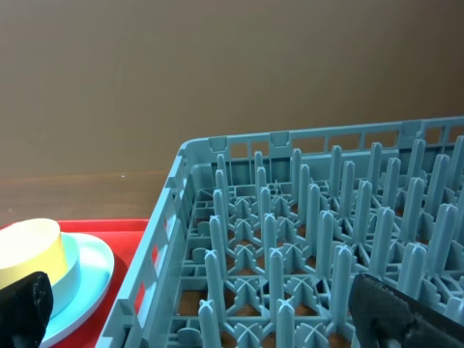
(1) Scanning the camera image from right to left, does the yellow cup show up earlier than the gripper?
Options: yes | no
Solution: no
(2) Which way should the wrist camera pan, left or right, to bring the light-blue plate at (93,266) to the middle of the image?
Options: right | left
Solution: left
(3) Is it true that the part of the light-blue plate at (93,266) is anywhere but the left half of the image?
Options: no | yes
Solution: no
